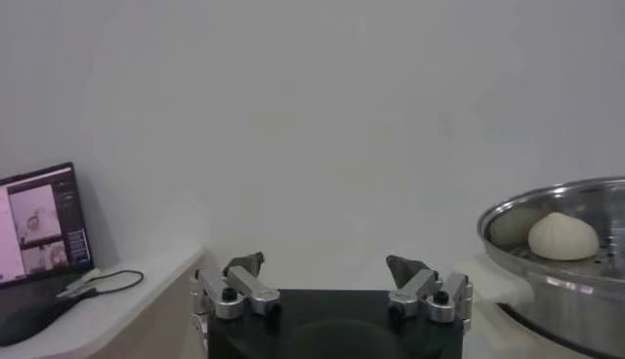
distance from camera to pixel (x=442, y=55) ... 0.630 m
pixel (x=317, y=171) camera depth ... 0.689 m
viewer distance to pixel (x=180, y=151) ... 0.714 m
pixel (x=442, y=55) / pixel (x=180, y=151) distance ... 0.588 m
